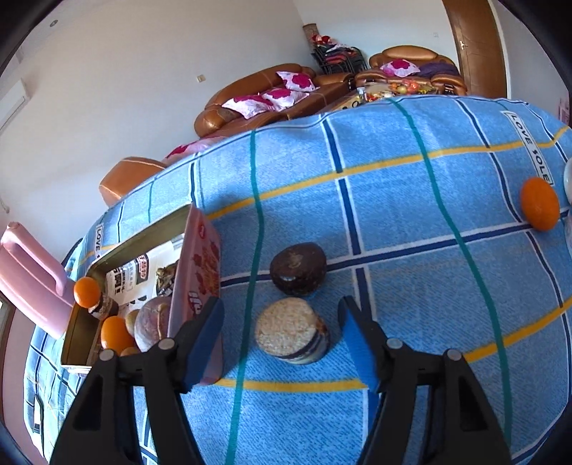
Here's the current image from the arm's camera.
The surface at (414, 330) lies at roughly 0.3 ft from the camera.
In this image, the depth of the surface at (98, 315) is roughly 0.6 ft.
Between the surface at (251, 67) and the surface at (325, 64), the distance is 4.2 ft.
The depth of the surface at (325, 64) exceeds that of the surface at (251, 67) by 1.2 ft.
